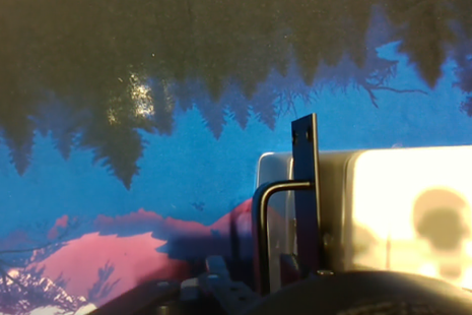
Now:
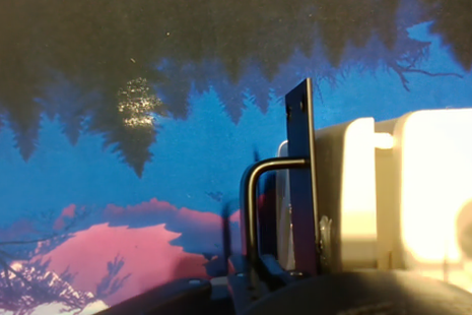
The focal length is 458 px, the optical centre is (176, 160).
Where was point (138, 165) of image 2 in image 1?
[126, 178]
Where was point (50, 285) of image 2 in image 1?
[45, 290]
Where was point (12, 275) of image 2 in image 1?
[10, 282]
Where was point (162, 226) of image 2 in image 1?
[149, 234]
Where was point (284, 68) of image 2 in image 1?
[262, 86]
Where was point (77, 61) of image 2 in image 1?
[68, 81]
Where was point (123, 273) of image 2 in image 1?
[113, 279]
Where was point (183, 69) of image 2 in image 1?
[167, 88]
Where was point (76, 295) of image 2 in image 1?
[69, 299]
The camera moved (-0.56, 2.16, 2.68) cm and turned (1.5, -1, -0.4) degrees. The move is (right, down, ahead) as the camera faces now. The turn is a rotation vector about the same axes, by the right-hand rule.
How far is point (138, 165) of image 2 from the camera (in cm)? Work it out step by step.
In image 1: (126, 178)
Lens distortion: small
With the camera's turn undone = (126, 178) rotated by (-1.5, 1, 0.4) degrees = (134, 190)
Disparity in y = 190 − 165 = 25 px
Pixels from centre = 190 − 160 = 30 px
Depth = (focal length × move down − pixels from centre × move ahead) ÷ disparity = (458 × 2.16 − 30 × 2.68) ÷ 25 = (989.28 − 80.4) ÷ 25 = 908.88 ÷ 25 = 36.4 cm
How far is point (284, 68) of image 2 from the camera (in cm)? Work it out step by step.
In image 1: (262, 86)
Lens distortion: small
With the camera's turn undone = (262, 86) rotated by (-1.5, 1, 0.4) degrees = (270, 99)
Disparity in y = 99 − 68 = 31 px
Pixels from centre = 99 − 160 = -61 px
Depth = (focal length × move down − pixels from centre × move ahead) ÷ disparity = (458 × 2.16 − (-61) × 2.68) ÷ 31 = (989.28 − (-163.48)) ÷ 31 = 1152.76 ÷ 31 = 37.2 cm
